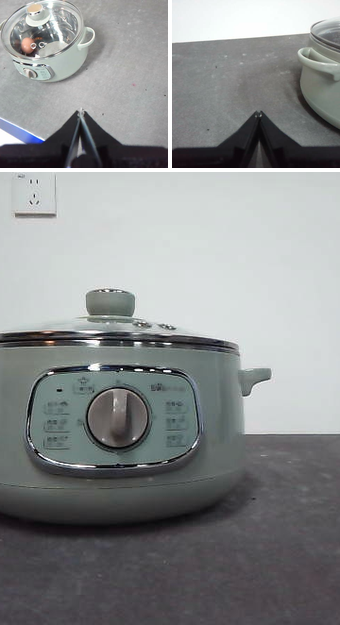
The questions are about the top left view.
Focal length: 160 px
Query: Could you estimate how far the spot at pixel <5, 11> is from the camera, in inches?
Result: 28.2
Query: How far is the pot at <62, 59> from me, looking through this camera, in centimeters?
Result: 41.8
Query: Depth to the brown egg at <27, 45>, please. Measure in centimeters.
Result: 48.5
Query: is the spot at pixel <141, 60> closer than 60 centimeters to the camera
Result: Yes
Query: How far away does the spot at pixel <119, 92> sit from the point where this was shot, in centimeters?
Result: 47.2
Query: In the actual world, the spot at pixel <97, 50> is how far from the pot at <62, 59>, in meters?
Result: 0.182
